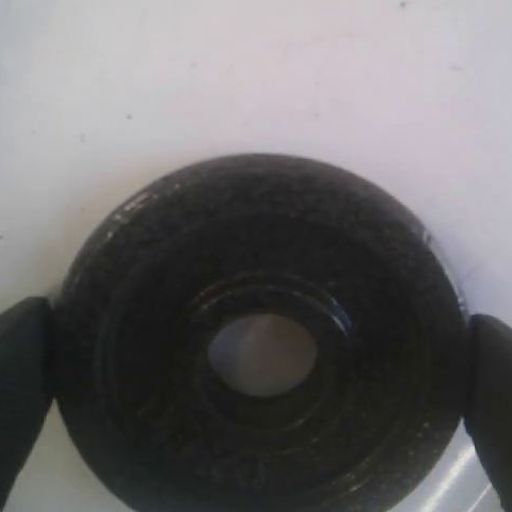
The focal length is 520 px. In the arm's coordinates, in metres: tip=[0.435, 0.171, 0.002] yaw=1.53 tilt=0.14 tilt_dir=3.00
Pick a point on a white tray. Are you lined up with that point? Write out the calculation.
White tray: at (249, 85)
Where the gripper would land: (266, 365)
Gap right in the picture ≈ -0.006 m
Gap up in the picture ≈ 0.063 m
Picture right, in the arm's axes = (cos(yaw), sin(yaw)) = (cos(1.53), sin(1.53)) = (0.041, 0.999)
Picture up, in the arm's axes = (-sin(yaw), cos(yaw)) = (-0.999, 0.041)
Move = gap right * picture right + gap up * picture up = -0.006 * (0.041, 0.999) + 0.063 * (-0.999, 0.041) = (-0.063, -0.003) m
Goal = tip + move = (0.435, 0.171) + (-0.063, -0.003) = (0.372, 0.168) m
Length of the move = sqrt((-0.063)^2 + (-0.003)^2) = 0.063 m
Lined up (within 0.02 m)? 0.063 >= 0.02, so no
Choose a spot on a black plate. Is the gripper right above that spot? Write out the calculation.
Black plate: at (142, 319)
Where the gripper would land: (266, 365)
Gap right in the picture ≈ -0.027 m
Gap up in the picture ≈ 0.015 m
Picture right, in the arm's axes = (cos(yaw), sin(yaw)) = (cos(1.53), sin(1.53)) = (0.041, 0.999)
Picture up, in the arm's axes = (-sin(yaw), cos(yaw)) = (-0.999, 0.041)
Move = gap right * picture right + gap up * picture up = -0.027 * (0.041, 0.999) + 0.015 * (-0.999, 0.041) = (-0.016, -0.026) m
Goal = tip + move = (0.435, 0.171) + (-0.016, -0.026) = (0.419, 0.145) m
Length of the move = sqrt((-0.016)^2 + (-0.026)^2) = 0.031 m
Lined up (within 0.02 m)? 0.031 >= 0.02, so no
